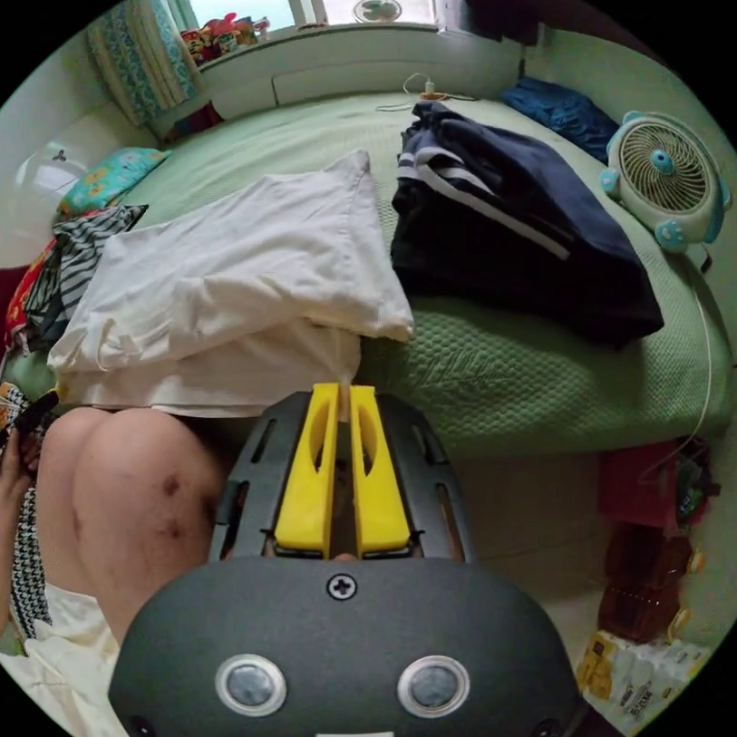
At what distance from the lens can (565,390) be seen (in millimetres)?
171

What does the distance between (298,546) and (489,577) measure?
0.159ft

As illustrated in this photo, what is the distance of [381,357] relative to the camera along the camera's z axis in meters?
0.185

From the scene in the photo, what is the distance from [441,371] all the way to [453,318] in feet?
0.138

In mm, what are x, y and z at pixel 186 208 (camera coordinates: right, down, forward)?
(-314, -294, 329)

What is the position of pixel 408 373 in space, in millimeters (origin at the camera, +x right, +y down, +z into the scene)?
(29, 3, 181)

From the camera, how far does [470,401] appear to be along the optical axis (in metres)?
0.180

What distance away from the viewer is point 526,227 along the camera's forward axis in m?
0.158

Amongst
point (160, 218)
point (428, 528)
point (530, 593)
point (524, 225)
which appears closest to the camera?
point (428, 528)

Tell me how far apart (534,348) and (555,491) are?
592mm

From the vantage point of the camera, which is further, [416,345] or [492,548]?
[492,548]

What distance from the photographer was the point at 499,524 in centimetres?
49.9

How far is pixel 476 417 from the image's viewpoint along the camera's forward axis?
0.181m

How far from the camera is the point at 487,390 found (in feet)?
0.584

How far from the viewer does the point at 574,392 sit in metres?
0.170

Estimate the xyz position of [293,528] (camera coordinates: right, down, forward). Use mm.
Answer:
(-20, 42, 57)

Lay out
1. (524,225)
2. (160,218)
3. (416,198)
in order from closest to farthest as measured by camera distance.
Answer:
(524,225) < (416,198) < (160,218)

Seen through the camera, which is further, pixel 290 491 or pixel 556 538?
pixel 556 538

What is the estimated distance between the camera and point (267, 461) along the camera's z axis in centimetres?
7.3

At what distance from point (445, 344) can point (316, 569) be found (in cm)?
16.6

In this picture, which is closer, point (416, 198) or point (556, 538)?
point (416, 198)

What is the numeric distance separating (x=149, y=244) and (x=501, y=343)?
1.718ft

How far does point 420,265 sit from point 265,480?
6.83 inches
